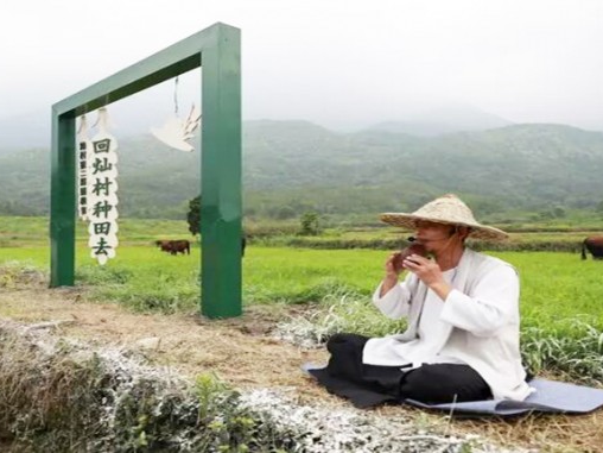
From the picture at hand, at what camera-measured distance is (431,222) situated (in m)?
2.34

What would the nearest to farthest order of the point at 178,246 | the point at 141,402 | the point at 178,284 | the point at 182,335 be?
the point at 141,402
the point at 182,335
the point at 178,284
the point at 178,246

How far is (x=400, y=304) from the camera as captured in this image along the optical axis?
2525mm

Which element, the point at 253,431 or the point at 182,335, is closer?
the point at 253,431

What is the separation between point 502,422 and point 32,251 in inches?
328

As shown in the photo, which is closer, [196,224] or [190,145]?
[190,145]

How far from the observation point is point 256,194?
6.87 metres

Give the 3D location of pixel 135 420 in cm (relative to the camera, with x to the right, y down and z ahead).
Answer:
(-66, 77, 258)

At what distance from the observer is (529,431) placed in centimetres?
202

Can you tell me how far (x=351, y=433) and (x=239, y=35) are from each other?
323 cm

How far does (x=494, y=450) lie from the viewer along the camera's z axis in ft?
5.89

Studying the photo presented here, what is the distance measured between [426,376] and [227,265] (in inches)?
93.0

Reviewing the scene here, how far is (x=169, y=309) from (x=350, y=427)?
2976 millimetres

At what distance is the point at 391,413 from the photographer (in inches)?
85.8

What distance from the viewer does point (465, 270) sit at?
7.58 feet

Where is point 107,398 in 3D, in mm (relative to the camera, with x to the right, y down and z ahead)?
(-846, 751, 2822)

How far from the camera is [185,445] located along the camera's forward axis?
231cm

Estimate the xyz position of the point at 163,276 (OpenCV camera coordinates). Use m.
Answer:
(-1.35, 0.49, 6.31)

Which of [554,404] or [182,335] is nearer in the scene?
[554,404]

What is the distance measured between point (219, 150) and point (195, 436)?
2.44 metres

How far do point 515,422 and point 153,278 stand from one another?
470 cm

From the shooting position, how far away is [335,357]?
2.60 meters

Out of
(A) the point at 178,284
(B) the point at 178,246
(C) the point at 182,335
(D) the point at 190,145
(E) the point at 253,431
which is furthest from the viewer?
(B) the point at 178,246
